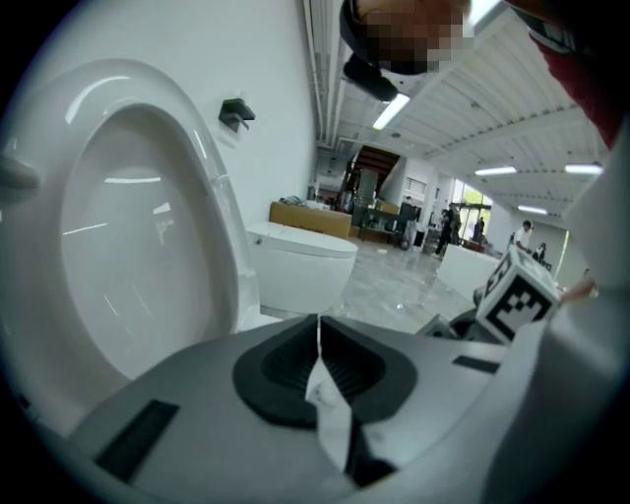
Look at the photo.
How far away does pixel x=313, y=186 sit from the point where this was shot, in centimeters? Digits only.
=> 403.6
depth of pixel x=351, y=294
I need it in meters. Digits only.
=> 1.233
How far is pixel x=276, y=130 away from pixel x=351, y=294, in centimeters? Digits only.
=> 155.0
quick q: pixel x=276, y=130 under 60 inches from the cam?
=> yes
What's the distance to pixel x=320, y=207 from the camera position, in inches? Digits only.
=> 58.4
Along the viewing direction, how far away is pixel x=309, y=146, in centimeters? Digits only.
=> 270.0
